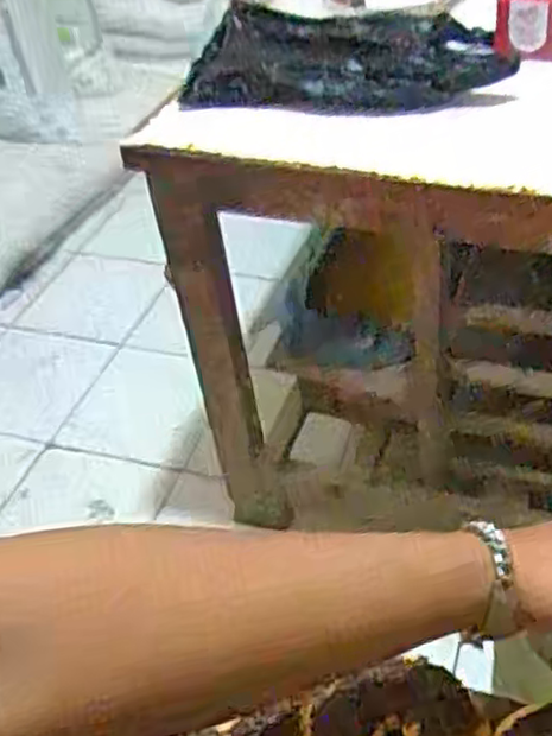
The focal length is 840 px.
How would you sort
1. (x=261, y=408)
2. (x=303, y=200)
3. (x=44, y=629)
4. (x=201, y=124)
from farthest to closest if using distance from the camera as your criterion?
(x=261, y=408) → (x=201, y=124) → (x=303, y=200) → (x=44, y=629)

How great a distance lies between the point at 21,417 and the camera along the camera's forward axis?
2144 millimetres

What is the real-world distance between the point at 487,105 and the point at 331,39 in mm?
258

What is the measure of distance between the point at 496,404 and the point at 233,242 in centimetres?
47.9

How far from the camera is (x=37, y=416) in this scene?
2.142 meters

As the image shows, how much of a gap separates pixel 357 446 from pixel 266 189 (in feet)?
1.777

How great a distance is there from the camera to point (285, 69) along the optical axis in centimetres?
115.4

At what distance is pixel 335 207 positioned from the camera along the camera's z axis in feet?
3.495

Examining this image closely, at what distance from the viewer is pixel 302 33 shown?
118.6 centimetres

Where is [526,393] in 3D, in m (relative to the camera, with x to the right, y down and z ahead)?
(0.381, 0.037, 1.248)

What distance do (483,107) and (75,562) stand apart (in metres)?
0.925

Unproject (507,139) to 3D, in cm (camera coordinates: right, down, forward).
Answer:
(32.4, -32.1, 112.3)

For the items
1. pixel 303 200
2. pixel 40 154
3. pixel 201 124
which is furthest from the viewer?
pixel 40 154

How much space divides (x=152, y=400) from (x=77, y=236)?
23.38 inches

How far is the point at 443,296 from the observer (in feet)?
3.855

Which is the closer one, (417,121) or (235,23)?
(417,121)

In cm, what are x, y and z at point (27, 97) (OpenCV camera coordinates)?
(-79.3, -88.0, 275.4)

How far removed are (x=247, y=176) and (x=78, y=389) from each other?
3.932ft

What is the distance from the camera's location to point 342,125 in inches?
44.26

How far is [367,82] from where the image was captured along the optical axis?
106.9 cm

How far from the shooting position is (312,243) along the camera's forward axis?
1128mm

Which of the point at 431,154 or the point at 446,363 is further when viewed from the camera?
the point at 446,363

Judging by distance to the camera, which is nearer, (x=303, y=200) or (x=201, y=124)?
(x=303, y=200)
